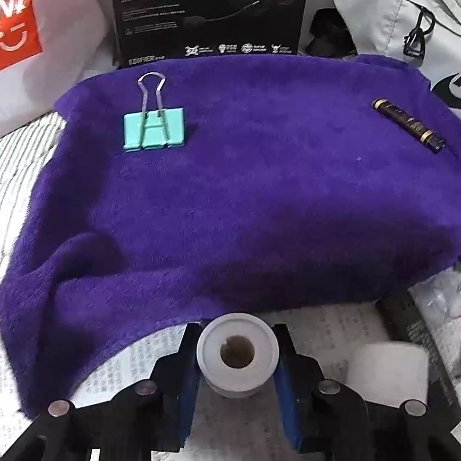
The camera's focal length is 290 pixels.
From the camera's viewpoint, the farther of the teal binder clip and the dark gold-banded battery is the dark gold-banded battery.
In reality, the small white roll is 0.03 metres wide.
Looking through the camera, the purple towel is about 0.16 metres away.
